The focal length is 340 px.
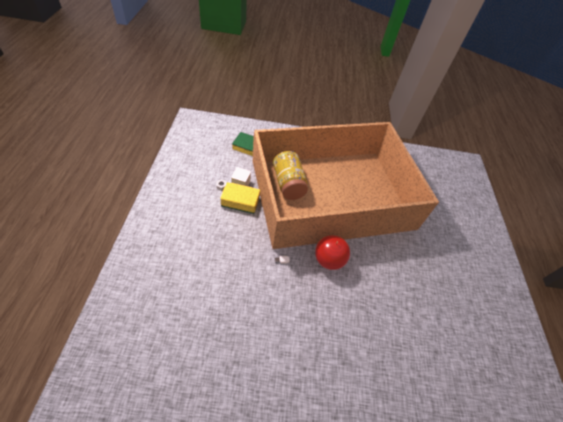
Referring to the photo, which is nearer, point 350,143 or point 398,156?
point 398,156

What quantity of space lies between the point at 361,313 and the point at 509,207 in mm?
1620

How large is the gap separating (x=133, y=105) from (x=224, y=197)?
1.581 metres

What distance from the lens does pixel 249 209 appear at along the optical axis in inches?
34.30

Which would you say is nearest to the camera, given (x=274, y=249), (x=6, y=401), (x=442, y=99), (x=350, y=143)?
(x=274, y=249)

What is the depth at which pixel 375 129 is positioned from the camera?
0.986 meters

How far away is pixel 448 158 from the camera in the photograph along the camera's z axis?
1.099 metres

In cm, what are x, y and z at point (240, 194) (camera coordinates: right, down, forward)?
(-10.5, -4.2, 87.3)

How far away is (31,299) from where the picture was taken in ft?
4.374

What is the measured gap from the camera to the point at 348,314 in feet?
2.450

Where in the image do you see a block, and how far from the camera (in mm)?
[241,177], 903 mm

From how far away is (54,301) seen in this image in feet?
4.384

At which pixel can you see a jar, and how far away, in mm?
(290,175), 876 mm

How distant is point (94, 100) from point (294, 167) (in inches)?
69.97

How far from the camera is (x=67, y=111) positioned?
2.005m

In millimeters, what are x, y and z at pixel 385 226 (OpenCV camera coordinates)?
(263, 39, 854)

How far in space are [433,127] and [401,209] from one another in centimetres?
175.2

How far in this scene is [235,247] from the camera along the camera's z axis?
32.22 inches

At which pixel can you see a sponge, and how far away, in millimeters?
[240,198], 866 millimeters

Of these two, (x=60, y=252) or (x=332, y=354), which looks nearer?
(x=332, y=354)
